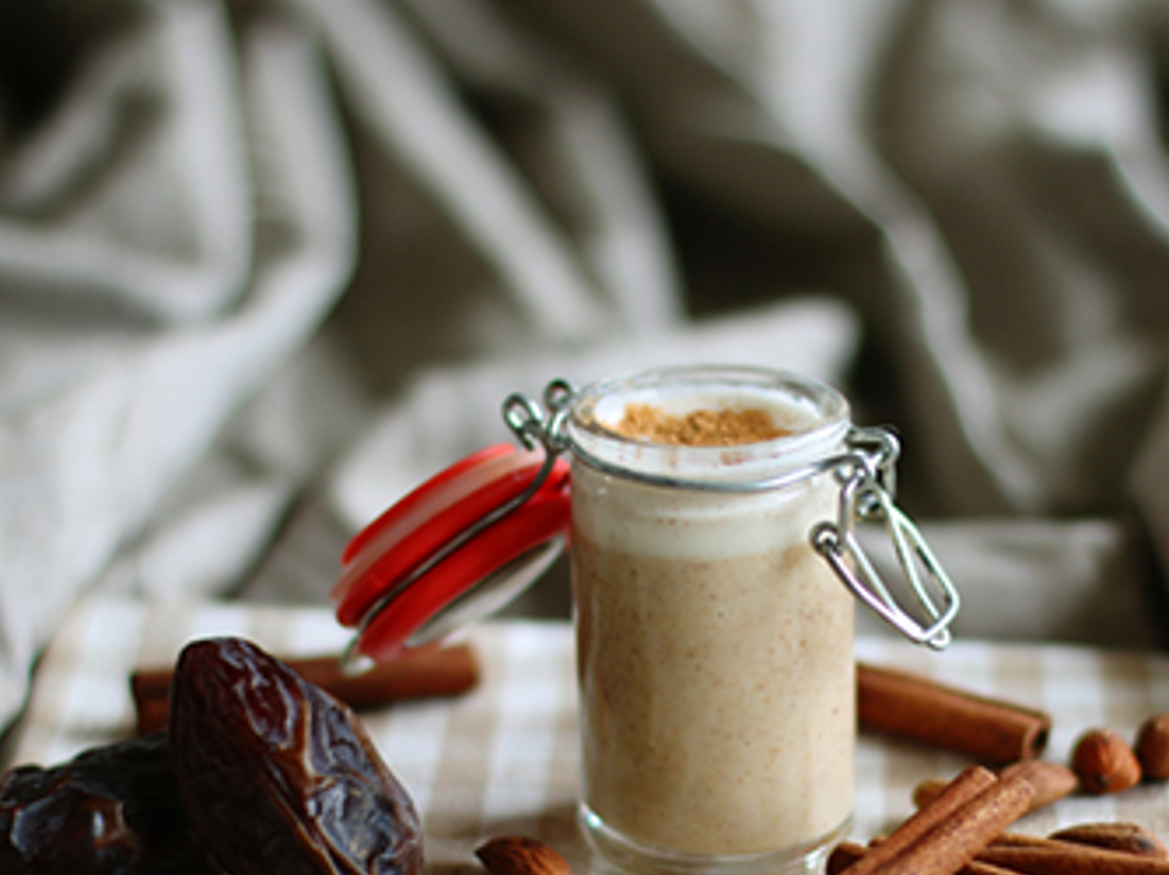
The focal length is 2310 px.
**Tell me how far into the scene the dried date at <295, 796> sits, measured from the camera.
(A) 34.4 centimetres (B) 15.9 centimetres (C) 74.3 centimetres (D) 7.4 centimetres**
(A)

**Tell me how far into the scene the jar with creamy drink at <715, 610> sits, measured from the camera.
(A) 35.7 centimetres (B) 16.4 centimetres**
(A)

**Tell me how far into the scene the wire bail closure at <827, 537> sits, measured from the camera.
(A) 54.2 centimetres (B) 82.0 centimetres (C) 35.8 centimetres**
(C)

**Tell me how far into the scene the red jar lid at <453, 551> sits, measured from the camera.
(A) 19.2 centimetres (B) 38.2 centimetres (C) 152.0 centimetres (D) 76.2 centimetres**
(B)

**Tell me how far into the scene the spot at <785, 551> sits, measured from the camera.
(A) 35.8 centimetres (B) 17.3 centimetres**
(A)

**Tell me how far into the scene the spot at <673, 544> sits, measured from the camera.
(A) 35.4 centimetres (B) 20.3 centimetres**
(A)

